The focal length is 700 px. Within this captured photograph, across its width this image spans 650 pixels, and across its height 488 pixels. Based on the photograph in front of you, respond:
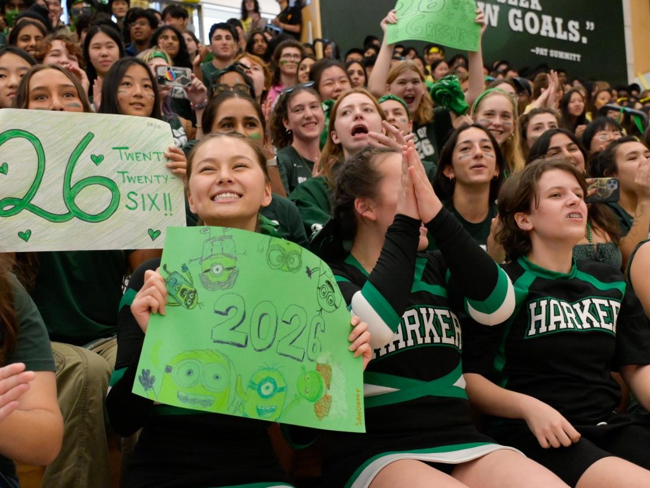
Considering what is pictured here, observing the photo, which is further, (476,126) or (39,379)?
(476,126)

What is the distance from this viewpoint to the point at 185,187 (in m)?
2.22

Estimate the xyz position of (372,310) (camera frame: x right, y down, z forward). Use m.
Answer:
(0.12, 0.16, 1.72)

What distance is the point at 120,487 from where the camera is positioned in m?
1.89

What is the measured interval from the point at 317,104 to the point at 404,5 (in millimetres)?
1021

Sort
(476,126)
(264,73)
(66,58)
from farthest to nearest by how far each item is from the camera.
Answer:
1. (264,73)
2. (66,58)
3. (476,126)

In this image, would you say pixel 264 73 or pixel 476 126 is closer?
pixel 476 126

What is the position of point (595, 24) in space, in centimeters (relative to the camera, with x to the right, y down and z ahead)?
(457, -370, 1179)

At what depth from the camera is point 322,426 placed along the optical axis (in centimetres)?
150

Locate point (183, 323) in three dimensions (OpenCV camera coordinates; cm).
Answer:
(-29, 16, 146)

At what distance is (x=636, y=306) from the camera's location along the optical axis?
7.11 feet

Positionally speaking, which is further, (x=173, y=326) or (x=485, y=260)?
(x=485, y=260)

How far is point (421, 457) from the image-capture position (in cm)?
167

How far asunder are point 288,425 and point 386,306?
1.45 feet

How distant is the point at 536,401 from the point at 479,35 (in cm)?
299

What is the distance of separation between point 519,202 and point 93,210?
133 cm

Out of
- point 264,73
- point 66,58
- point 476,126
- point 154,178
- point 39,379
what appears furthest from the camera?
point 264,73

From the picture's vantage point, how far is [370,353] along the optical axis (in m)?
1.64

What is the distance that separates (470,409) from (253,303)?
33.3 inches

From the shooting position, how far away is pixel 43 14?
558 centimetres

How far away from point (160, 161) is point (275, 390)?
3.29 ft

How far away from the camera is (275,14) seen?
1151 cm

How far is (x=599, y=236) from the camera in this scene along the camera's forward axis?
3.02 metres
